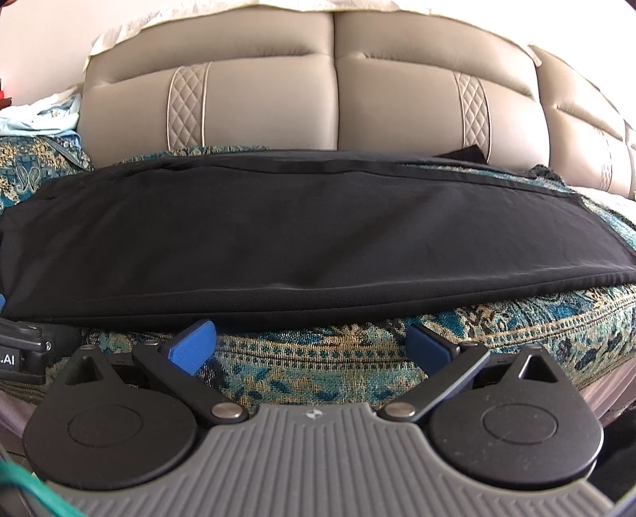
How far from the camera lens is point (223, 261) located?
19.6cm

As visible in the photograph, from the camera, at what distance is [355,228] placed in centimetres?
23.2

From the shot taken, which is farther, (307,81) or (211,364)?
(307,81)

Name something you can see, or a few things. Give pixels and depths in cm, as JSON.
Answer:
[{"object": "beige backrest", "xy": [334, 100], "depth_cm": 62.0}]

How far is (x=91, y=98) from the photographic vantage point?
21.63 inches

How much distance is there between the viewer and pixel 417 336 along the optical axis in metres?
0.119

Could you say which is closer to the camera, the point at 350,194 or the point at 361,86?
the point at 350,194

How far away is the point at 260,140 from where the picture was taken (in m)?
0.608

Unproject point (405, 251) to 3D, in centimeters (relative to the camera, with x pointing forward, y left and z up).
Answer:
(21.0, -6.7, 0.0)

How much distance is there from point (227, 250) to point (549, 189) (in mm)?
494

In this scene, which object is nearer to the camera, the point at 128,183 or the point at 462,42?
the point at 128,183

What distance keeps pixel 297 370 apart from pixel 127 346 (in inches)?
3.96

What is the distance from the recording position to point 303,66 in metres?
0.594

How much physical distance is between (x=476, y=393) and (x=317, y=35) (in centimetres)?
77.2

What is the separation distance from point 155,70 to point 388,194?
680mm

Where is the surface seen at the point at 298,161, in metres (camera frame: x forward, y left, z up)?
(0.335, 0.018, 0.104)

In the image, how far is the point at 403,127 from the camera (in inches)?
24.80

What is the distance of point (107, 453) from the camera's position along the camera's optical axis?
35 mm
